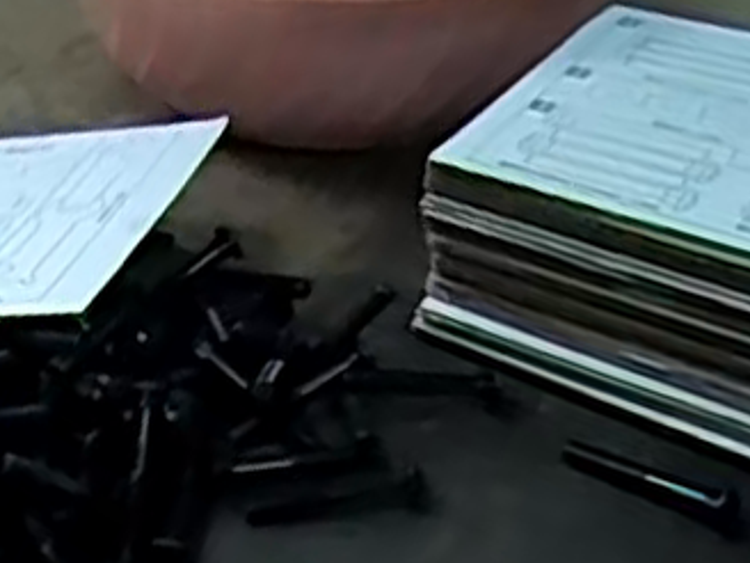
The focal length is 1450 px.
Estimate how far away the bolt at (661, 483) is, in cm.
55.7
